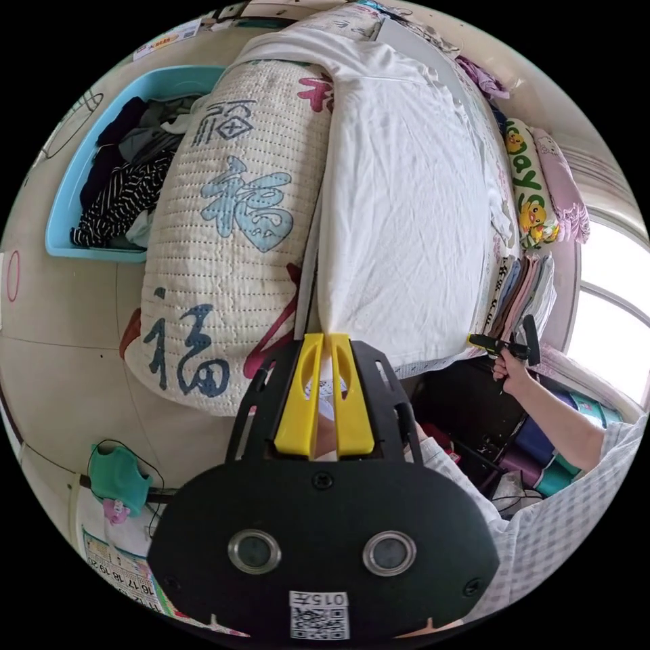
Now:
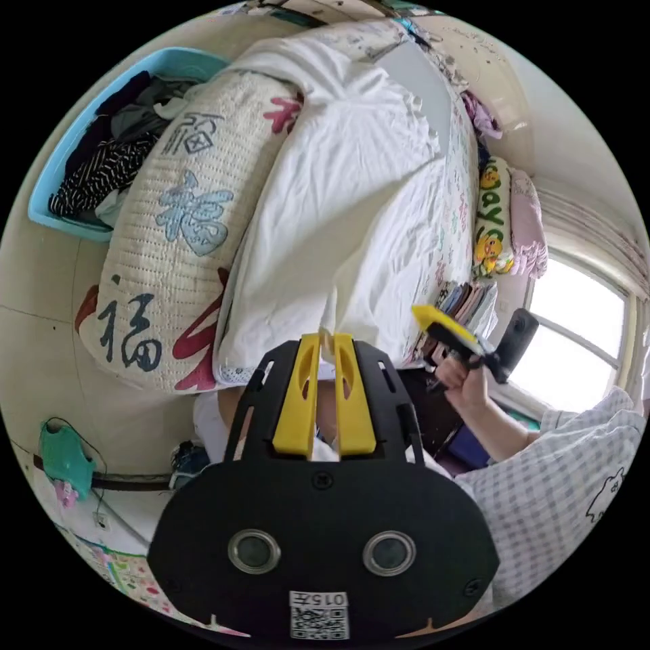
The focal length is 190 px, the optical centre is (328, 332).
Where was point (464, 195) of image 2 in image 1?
[498, 162]
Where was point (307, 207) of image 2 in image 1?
[378, 183]
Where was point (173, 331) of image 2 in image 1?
[242, 346]
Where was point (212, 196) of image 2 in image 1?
[267, 179]
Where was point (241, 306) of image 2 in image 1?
[326, 305]
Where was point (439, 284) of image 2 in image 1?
[498, 260]
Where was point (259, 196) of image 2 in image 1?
[321, 176]
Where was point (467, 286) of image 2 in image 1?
[525, 259]
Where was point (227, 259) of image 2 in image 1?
[296, 253]
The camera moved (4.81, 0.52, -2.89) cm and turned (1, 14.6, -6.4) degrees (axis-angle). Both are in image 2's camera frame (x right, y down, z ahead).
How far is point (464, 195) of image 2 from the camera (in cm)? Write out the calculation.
In image 1: (498, 162)
Lens distortion: too large to triangulate
Estimated depth: about 60.7 cm
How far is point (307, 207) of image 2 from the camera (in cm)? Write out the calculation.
In image 1: (378, 183)
Lens distortion: too large to triangulate
Estimated depth: about 19.3 cm
